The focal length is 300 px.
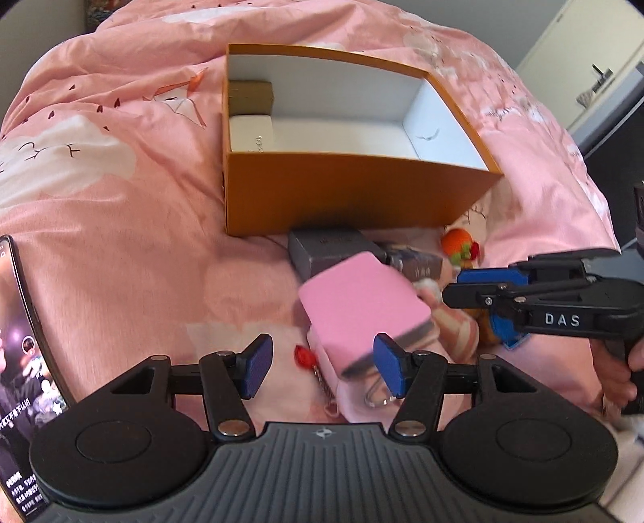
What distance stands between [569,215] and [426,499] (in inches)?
19.01

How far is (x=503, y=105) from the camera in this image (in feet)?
2.264

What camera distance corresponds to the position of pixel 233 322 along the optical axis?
229 millimetres

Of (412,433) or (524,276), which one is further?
(524,276)

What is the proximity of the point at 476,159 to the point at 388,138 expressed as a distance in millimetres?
159

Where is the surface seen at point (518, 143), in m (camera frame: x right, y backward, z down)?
(0.344, -0.411, -0.221)

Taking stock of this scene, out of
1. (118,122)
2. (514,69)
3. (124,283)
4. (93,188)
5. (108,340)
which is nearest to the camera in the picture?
(108,340)

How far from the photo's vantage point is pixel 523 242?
376 millimetres

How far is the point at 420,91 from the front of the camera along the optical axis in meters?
0.393

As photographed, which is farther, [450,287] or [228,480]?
[450,287]

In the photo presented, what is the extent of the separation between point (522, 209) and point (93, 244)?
49.4 cm

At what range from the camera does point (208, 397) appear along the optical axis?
73 mm

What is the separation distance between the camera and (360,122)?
17.01 inches

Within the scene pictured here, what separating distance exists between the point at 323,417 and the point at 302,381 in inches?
1.27

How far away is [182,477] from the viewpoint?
4.0cm

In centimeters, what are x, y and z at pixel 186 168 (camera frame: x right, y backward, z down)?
(-14.7, -28.8, -10.9)

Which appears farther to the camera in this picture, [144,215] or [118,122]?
[118,122]

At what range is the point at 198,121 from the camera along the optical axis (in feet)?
1.079

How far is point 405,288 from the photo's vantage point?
0.678 ft

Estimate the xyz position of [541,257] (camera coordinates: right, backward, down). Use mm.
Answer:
(172, -189, -9)

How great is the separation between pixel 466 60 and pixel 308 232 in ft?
3.385

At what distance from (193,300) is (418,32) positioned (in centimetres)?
81.0

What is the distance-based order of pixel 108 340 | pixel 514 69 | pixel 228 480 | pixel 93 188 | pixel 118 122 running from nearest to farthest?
1. pixel 228 480
2. pixel 108 340
3. pixel 93 188
4. pixel 118 122
5. pixel 514 69
